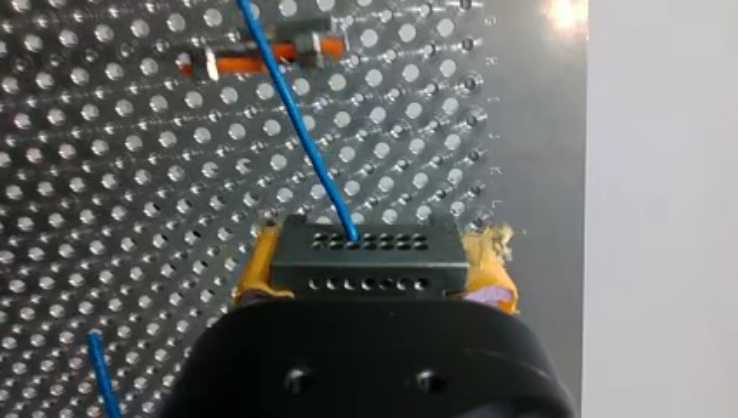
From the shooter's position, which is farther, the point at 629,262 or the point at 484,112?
the point at 629,262

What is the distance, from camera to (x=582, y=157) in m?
0.292

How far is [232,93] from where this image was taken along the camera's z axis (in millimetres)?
288

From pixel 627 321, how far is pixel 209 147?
0.282 m

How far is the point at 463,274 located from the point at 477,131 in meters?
0.189

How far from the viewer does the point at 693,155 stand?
30.1cm

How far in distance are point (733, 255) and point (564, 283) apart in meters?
0.107

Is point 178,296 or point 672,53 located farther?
point 178,296

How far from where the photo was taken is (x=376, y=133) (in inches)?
11.50

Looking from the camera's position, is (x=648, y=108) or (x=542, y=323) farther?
(x=542, y=323)

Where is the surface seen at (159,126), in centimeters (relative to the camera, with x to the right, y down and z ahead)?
(-11.8, -5.0, 29.6)

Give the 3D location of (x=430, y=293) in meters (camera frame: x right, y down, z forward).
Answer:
(0.014, 0.018, 0.118)

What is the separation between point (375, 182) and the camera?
0.990 feet

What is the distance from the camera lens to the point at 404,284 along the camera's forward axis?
0.118 m

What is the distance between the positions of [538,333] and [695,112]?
0.157 metres

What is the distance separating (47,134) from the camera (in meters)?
0.300

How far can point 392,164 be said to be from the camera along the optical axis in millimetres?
298

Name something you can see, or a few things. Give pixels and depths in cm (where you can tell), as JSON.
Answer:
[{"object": "blue cable", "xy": [296, 122]}, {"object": "orange-marked post", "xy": [241, 65], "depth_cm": 28.1}, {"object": "black connector", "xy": [364, 256], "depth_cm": 11.7}]
